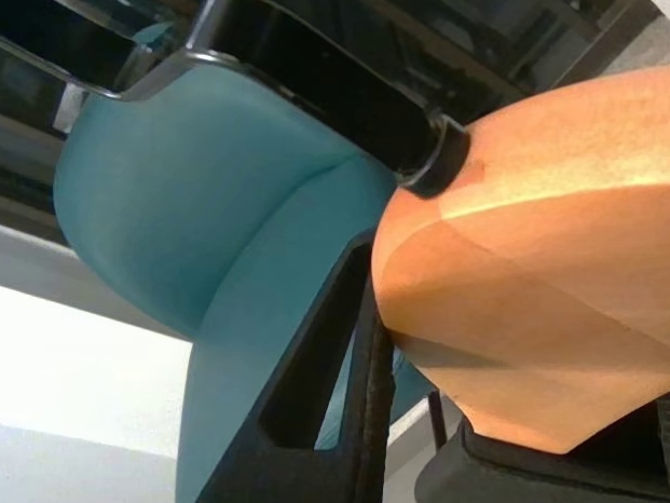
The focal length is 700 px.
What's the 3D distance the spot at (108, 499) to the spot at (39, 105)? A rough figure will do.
68 cm

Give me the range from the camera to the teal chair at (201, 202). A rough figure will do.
96 cm

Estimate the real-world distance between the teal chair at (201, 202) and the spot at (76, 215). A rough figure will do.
17 cm

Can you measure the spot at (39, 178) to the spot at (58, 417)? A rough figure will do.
41 cm

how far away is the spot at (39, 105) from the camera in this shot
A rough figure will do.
109 cm

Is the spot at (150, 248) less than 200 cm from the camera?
yes

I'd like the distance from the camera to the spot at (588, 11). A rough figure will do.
99 cm

